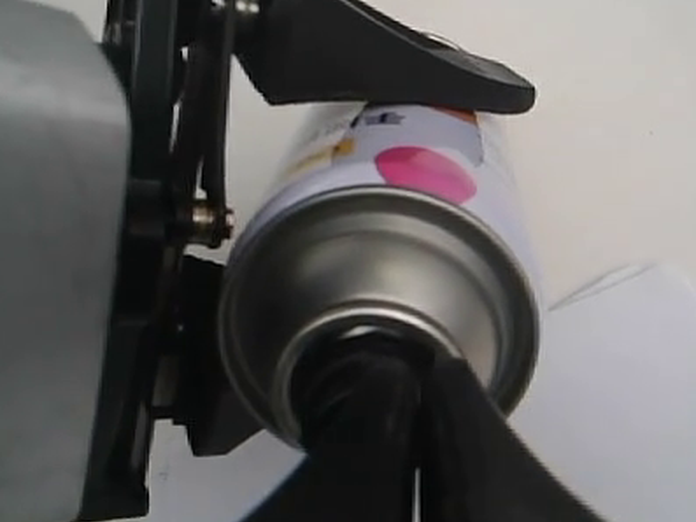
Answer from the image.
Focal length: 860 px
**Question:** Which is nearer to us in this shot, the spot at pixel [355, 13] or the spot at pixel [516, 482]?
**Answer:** The spot at pixel [516, 482].

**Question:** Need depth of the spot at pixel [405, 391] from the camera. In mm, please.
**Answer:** Roughly 105 mm.

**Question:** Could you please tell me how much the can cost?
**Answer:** I'm sorry, but the can's price can't be told from this photo.

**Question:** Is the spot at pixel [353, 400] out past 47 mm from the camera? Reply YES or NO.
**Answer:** YES.

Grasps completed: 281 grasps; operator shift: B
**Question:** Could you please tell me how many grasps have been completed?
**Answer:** So far, 281 grasps have been completed.

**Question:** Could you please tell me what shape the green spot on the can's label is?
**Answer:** The spot on the label is actually pink rather than green, and it looks oval.

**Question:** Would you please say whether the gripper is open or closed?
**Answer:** Partly open, around the can.

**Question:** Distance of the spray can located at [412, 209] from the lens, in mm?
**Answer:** Roughly 139 mm.

